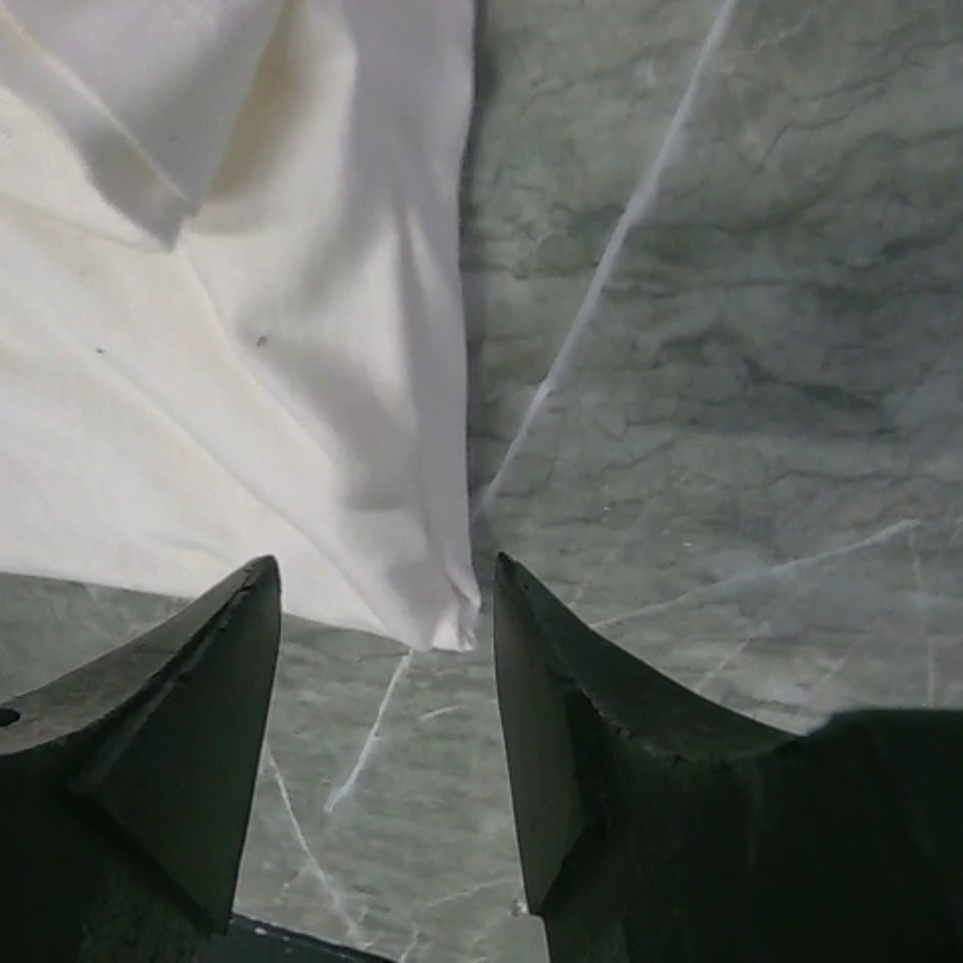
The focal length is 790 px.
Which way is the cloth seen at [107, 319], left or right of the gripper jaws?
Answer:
left
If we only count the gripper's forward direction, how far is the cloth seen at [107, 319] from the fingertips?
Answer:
6.2 cm
